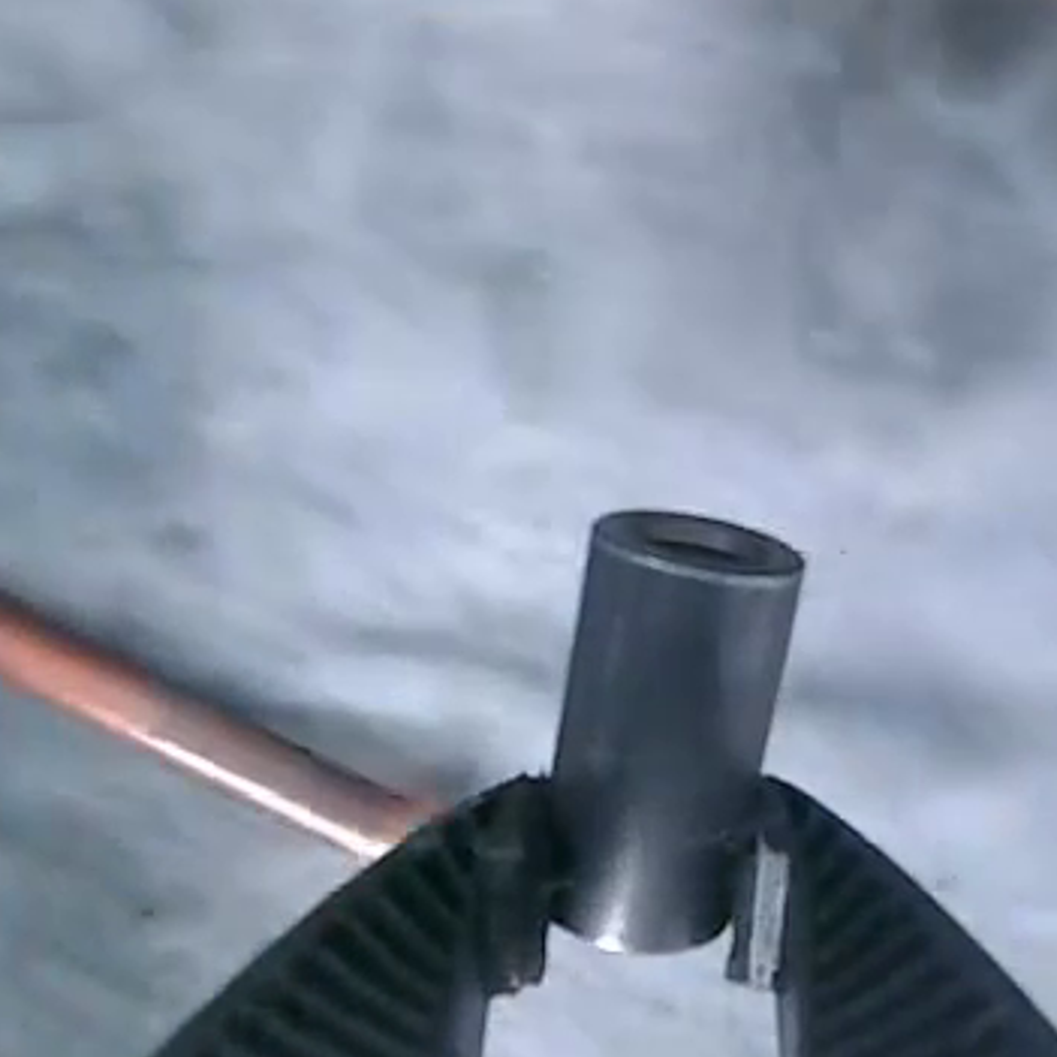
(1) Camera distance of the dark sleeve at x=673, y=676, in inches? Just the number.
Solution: 4.3
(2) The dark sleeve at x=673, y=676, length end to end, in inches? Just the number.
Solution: 1.5
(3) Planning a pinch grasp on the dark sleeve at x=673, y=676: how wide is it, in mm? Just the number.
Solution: 17
